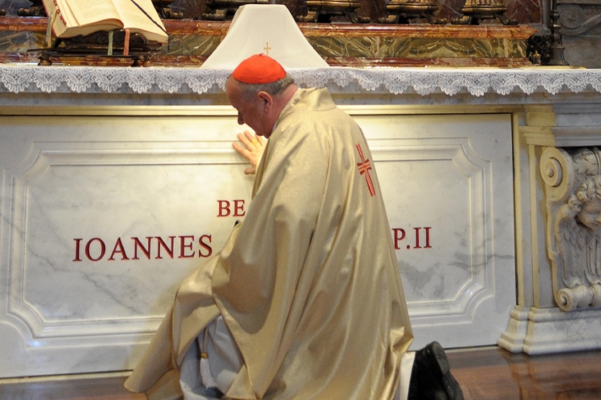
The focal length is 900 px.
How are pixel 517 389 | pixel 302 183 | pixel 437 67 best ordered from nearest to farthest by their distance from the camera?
1. pixel 302 183
2. pixel 517 389
3. pixel 437 67

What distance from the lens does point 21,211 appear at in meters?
3.86

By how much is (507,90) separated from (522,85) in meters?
0.07

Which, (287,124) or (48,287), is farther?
(48,287)

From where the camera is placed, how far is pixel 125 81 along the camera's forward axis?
11.8 feet

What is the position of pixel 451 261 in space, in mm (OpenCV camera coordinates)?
(728, 296, 4308)

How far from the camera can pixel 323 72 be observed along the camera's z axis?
3771 mm

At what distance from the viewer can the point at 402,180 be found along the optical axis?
426cm

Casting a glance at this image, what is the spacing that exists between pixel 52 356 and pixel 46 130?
0.98 meters

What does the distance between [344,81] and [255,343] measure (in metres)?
1.29

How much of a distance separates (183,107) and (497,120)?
5.08 feet

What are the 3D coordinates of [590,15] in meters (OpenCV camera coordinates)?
(1.83, -1.16, 5.67)

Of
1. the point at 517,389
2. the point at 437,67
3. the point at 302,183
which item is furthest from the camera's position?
the point at 437,67

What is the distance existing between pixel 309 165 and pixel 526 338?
1814mm

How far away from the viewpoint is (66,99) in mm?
3732

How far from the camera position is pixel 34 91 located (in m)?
3.59

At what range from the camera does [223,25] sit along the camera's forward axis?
180 inches

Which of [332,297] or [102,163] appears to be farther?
[102,163]

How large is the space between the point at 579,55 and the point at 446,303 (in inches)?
87.0

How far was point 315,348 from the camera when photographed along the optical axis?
302 centimetres

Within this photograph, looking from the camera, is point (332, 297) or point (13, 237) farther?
point (13, 237)

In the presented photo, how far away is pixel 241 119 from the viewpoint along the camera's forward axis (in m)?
3.34

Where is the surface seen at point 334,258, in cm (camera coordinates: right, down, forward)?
(11, 20, 299)
